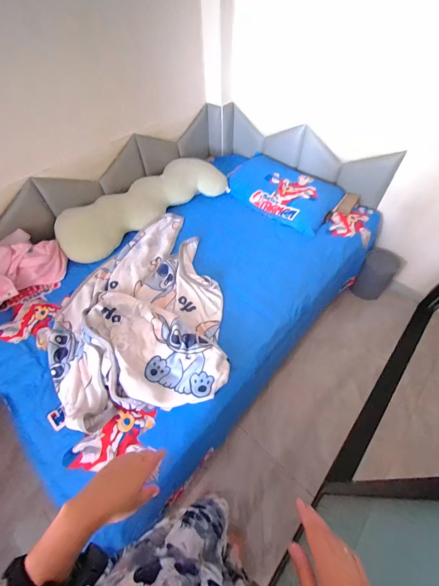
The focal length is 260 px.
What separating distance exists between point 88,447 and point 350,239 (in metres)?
1.272

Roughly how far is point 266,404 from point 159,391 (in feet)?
2.024

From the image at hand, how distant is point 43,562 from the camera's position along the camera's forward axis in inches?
10.71

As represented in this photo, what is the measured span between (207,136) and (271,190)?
50.8 cm

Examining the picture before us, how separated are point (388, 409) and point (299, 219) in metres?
0.943

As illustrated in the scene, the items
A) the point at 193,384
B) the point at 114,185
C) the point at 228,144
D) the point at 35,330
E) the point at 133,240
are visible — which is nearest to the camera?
the point at 193,384

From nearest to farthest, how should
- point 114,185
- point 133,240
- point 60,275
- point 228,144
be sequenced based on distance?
point 60,275, point 133,240, point 114,185, point 228,144

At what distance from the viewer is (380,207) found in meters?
1.259

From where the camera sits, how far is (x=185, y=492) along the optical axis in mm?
896

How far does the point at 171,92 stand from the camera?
4.001ft

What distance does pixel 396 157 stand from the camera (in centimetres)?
112.7

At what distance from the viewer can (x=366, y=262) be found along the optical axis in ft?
4.492

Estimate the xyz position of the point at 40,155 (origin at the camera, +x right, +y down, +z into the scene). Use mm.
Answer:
(-639, -489, 925)

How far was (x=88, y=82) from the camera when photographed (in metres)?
0.953

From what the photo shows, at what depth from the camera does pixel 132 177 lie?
4.390 ft

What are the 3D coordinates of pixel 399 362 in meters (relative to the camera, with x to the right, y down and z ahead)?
(0.869, 0.334, 1.249)

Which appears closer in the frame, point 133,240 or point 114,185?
point 133,240

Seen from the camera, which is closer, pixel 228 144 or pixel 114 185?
pixel 114 185

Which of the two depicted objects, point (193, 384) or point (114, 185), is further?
point (114, 185)

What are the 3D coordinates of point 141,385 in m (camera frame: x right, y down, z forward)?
(-0.239, 0.284, 0.795)

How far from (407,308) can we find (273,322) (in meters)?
0.891

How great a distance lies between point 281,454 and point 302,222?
41.05 inches

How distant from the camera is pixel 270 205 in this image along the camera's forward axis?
131.3cm
